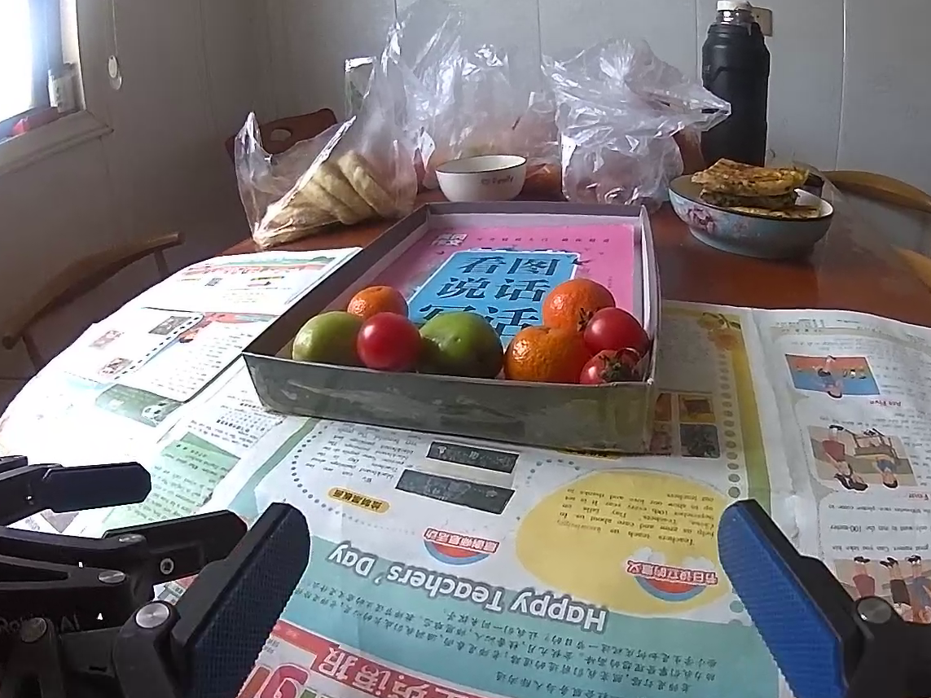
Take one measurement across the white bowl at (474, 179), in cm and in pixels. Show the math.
Physical size: about 10.4 cm
Edge pixels: (437, 180), (525, 176)
Size in pixels = sqrt((525 - 437)^2 + (180 - 176)^2) = 88 px
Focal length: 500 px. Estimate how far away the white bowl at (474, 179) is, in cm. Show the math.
Distance = focal length * physical size / size in pixels = 500 * 10.4 / 88 = 59.1 cm
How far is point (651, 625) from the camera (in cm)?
15.5
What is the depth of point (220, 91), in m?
1.099
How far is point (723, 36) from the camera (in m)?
0.549
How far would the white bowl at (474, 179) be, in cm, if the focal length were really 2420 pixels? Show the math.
Distance = focal length * physical size / size in pixels = 2420 * 10.4 / 88 = 286.0 cm
